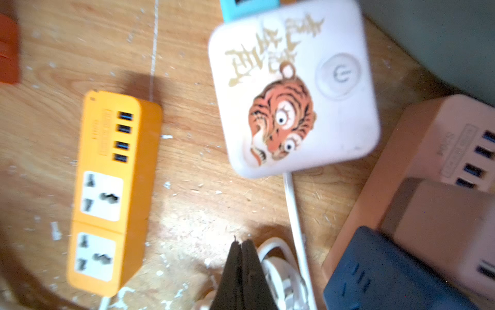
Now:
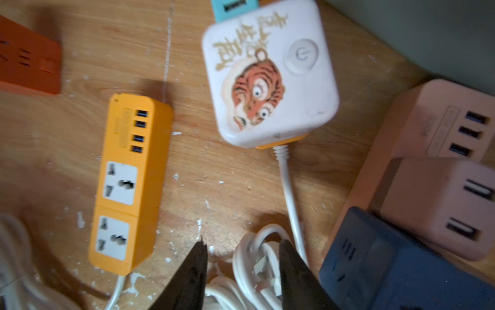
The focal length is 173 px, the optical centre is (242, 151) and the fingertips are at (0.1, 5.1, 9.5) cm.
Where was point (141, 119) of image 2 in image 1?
[124, 123]
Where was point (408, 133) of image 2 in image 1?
[423, 151]
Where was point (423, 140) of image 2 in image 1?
[438, 159]
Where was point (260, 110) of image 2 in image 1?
[285, 141]
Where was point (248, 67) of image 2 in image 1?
[270, 85]
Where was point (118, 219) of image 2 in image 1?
[101, 236]
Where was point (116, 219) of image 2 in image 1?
[99, 236]
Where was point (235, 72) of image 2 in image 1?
[253, 91]
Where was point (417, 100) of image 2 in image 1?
[435, 117]
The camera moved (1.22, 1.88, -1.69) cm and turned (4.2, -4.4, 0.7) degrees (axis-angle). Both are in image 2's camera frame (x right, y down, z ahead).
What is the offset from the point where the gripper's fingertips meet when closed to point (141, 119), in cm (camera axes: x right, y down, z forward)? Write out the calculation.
Match in image 1: (124, 123)
Lens distortion: small
With the camera's turn undone = (124, 123) rotated by (-4.2, 4.4, -0.7) degrees = (143, 138)
Parallax in y = 138 − 119 = 19 px
Pixels from centre = 138 − 151 = -13 px
Depth = (focal length × move down − pixels from centre × move ahead) / parallax = (173 × 1.88 − (-13) × (-1.69)) / 19 = (325.24 − 21.97) / 19 = 303.27 / 19 = 16.0 cm
Right of the camera = (x − centre x) × depth / focal length = (141 − 242) × 16.0 / 173 = -9.3 cm
Down from the camera = (y − centre y) × depth / focal length = (119 − 151) × 16.0 / 173 = -3.0 cm
From the fingertips = (right, down, depth) − fingertips = (-9.3, -3.0, 16.0) − (0.1, 5.1, 9.5) = (-9.4, -8.1, 6.5) cm
Is that point where the fingertips would close? no
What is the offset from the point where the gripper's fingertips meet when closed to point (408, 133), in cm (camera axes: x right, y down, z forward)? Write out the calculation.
Match in image 1: (423, 151)
Lens distortion: small
With the camera's turn undone = (423, 151) rotated by (-4.2, 4.4, -0.7) degrees = (454, 162)
Parallax in x = 454 − 408 = 46 px
Pixels from centre = 454 − 242 = 212 px
Depth = (focal length × move right − pixels from centre × move ahead) / parallax = (173 × 1.22 − 212 × (-1.69)) / 46 = (211.06 − (-358.28)) / 46 = 569.34 / 46 = 12.4 cm
Right of the camera = (x − centre x) × depth / focal length = (408 − 242) × 12.4 / 173 = 11.9 cm
Down from the camera = (y − centre y) × depth / focal length = (133 − 151) × 12.4 / 173 = -1.3 cm
From the fingertips = (right, down, depth) − fingertips = (11.9, -1.3, 12.4) − (0.1, 5.1, 9.5) = (11.8, -6.4, 2.9) cm
Is that point where the fingertips would close? no
